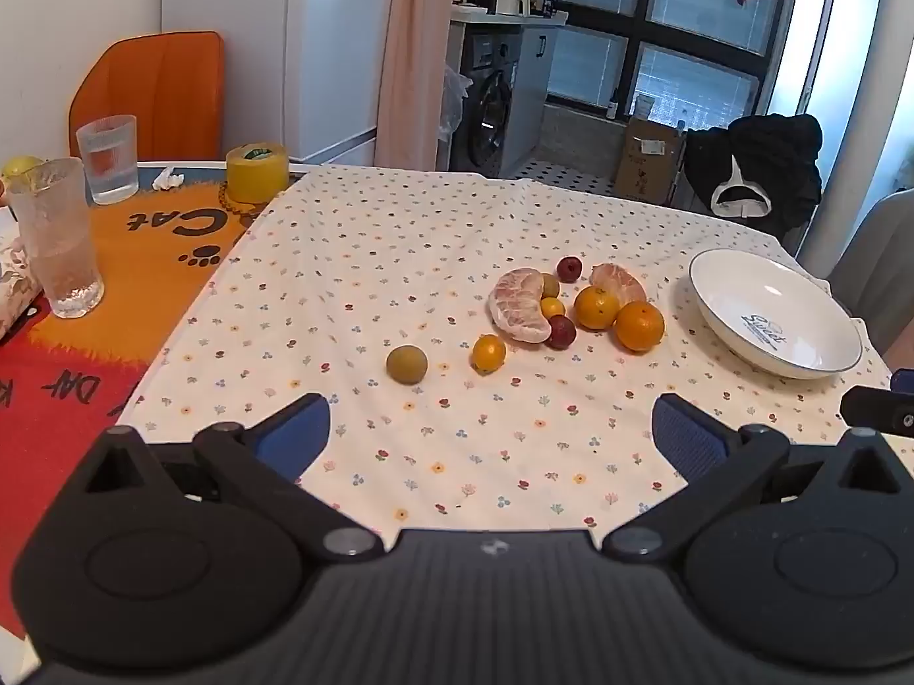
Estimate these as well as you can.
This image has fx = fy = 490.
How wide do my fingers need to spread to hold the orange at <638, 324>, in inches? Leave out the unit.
1.6
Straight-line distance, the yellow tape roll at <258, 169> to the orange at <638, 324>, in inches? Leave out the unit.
17.2
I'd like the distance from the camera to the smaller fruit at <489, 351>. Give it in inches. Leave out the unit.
13.7
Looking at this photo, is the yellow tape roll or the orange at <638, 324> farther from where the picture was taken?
yellow tape roll
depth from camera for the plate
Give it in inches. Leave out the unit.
18.4
